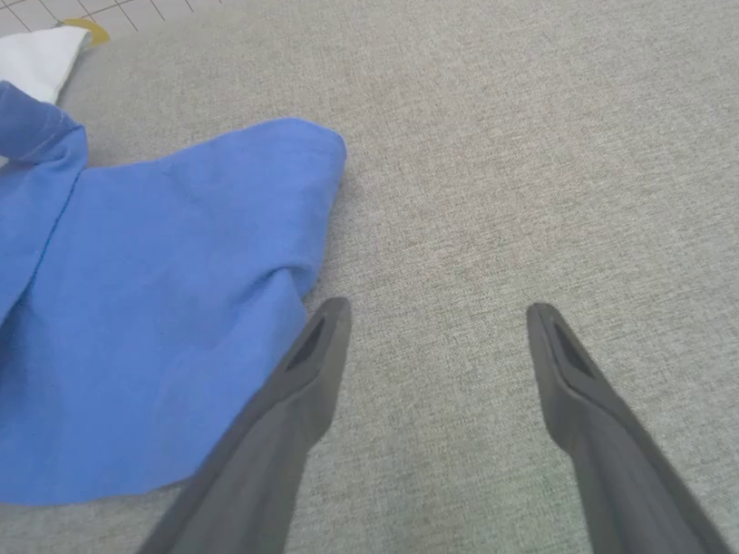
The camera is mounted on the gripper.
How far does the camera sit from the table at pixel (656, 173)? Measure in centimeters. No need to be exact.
16 cm.
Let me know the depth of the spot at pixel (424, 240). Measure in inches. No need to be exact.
7 in.
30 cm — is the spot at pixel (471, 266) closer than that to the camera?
Yep.
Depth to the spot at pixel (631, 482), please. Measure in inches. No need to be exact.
2 in.
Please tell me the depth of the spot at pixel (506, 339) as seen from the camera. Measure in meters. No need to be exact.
0.15 m.
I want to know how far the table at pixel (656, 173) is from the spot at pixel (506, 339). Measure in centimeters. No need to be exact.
9 cm.
